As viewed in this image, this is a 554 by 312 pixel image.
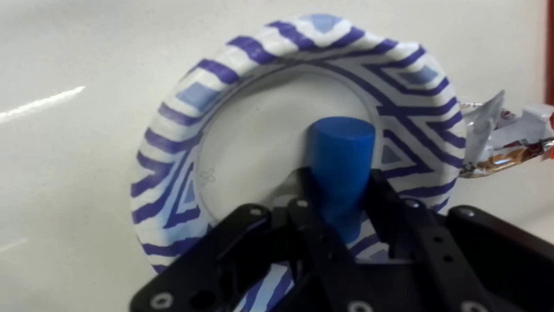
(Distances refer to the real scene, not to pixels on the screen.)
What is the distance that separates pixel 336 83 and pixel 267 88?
0.034 metres

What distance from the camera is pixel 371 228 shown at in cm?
18.0

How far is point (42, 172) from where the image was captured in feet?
0.443

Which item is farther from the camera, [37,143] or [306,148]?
[306,148]

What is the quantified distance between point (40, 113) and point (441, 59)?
18.9cm

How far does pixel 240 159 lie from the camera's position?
0.157 m

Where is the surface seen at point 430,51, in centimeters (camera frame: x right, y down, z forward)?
(7.9, -5.5, 16.6)

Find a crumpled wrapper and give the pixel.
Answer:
(497, 138)

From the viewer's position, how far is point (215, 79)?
0.340ft

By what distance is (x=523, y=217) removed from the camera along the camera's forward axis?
0.256 metres

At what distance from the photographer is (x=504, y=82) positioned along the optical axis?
0.189 m

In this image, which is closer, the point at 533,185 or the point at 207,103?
the point at 207,103

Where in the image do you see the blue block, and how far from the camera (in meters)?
(341, 156), 0.147 meters

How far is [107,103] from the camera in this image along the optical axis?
13.1cm

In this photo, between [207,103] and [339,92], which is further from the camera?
[339,92]

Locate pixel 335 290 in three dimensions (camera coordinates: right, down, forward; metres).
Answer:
(0.013, 0.031, 0.073)

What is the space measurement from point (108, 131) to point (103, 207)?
3.8 centimetres

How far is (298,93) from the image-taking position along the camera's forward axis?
15.1cm

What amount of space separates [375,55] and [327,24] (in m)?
0.024
